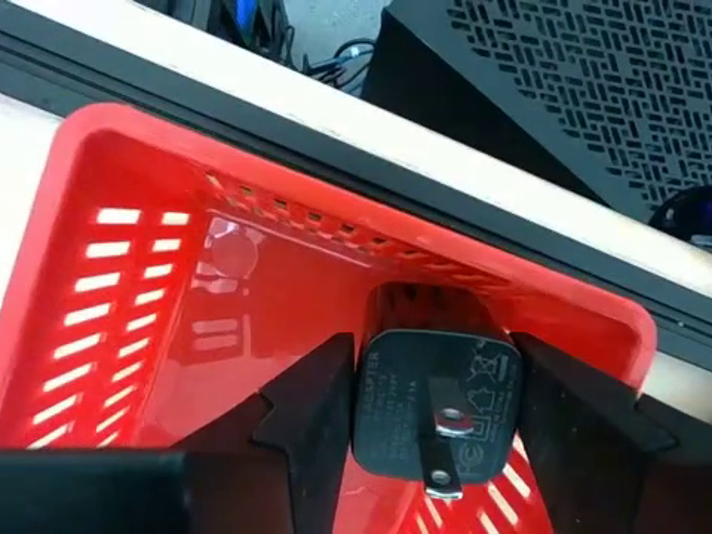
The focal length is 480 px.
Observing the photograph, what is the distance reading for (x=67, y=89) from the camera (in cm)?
11.2

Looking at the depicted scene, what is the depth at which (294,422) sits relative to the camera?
0.066 meters

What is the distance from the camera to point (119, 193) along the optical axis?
9.2 cm

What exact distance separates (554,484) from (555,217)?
71 mm

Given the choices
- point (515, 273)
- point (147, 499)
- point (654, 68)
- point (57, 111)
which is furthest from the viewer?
point (654, 68)

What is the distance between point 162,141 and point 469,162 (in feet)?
0.251

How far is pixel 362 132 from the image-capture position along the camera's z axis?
4.69 inches

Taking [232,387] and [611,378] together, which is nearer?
[611,378]

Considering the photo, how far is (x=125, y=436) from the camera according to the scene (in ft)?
0.438

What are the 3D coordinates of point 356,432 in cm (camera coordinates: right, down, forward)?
(0.0, 3.2, 9.3)

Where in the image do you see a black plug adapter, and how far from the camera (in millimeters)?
(438, 401), 89 millimeters

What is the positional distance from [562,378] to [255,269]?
0.276 feet

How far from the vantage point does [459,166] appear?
12.3cm

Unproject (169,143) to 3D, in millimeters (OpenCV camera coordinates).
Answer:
(-29, -19, 77)

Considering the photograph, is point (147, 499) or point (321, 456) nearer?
point (147, 499)

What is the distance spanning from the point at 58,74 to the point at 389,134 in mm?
76

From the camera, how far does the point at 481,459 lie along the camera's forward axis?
0.304ft

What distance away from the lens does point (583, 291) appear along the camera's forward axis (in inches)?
3.31
